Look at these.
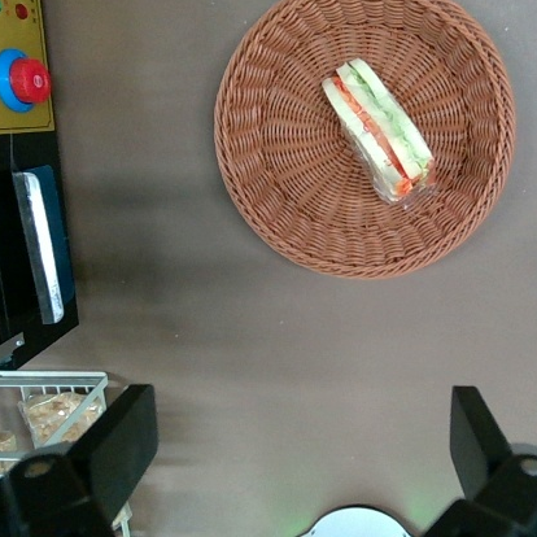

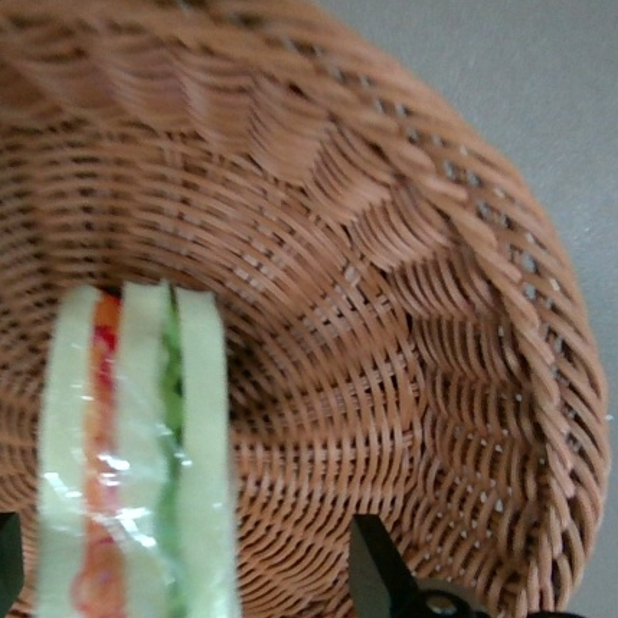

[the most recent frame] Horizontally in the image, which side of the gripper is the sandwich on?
left

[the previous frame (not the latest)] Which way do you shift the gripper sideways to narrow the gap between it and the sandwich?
right

